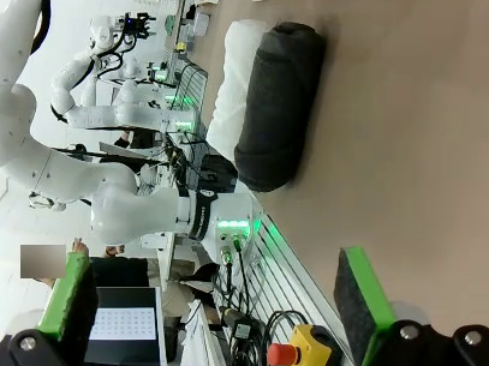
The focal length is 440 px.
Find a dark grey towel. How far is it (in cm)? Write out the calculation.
Position in the image: (279, 99)
Endpoints: (259, 193), (297, 23)
Size in the image = sqrt((297 - 259)**2 + (193 - 23)**2) = 174 px
True size ~ 21.6 cm
Distance from the camera = focal length * true size / size in the image = 440 * 21.6 / 174 = 54.6 cm
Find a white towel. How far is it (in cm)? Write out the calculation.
Position in the image: (232, 87)
Endpoints: (216, 149), (250, 19)
Size in the image = sqrt((250 - 216)**2 + (149 - 19)**2) = 134 px
True size ~ 21.0 cm
Distance from the camera = focal length * true size / size in the image = 440 * 21.0 / 134 = 69.0 cm
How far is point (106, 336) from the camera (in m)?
1.200
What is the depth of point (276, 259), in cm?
91.1
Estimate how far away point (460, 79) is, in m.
0.284
